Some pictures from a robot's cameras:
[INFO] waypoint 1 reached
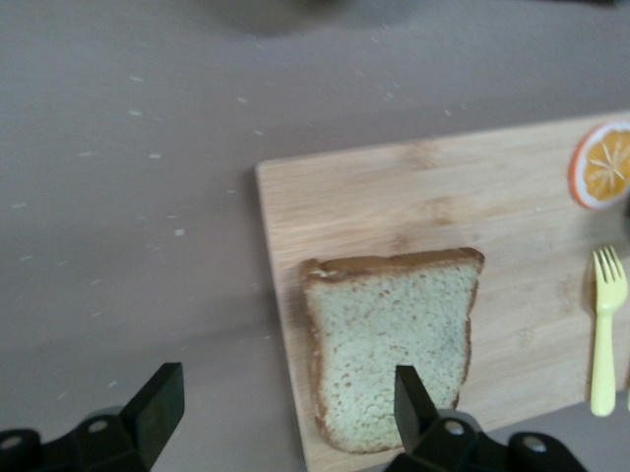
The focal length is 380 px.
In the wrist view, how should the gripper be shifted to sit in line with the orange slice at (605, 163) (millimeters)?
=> Right by 205 millimeters, up by 98 millimeters
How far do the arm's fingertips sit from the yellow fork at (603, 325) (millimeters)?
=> 269 millimeters
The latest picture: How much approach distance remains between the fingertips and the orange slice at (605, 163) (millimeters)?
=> 99 millimeters
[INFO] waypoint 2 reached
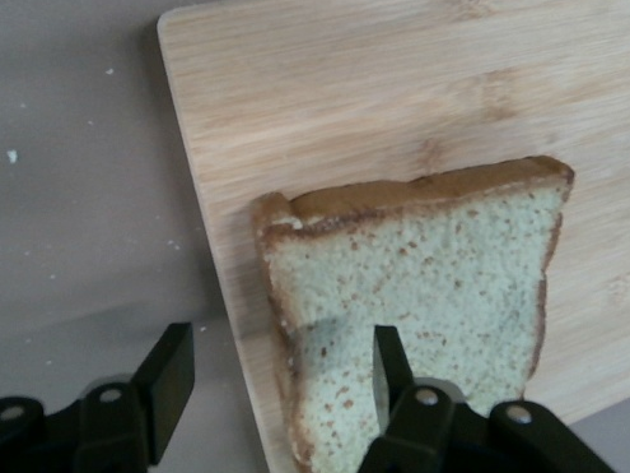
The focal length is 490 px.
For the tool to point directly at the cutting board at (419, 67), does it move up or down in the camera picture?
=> Up
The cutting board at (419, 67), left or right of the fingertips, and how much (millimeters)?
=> Right by 44 millimeters
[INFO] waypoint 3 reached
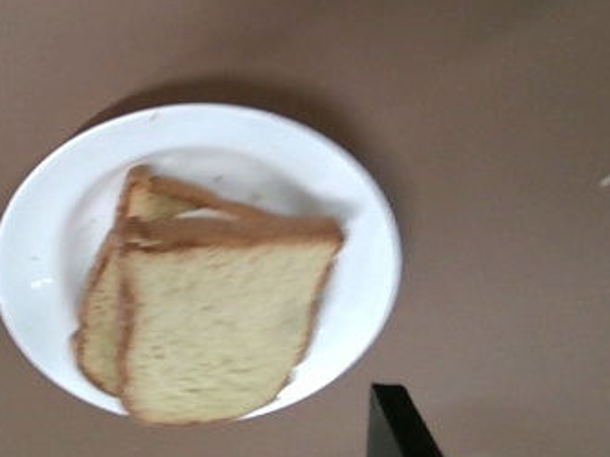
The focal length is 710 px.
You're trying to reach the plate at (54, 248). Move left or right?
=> Left
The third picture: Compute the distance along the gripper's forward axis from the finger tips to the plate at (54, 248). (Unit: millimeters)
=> 237 millimeters
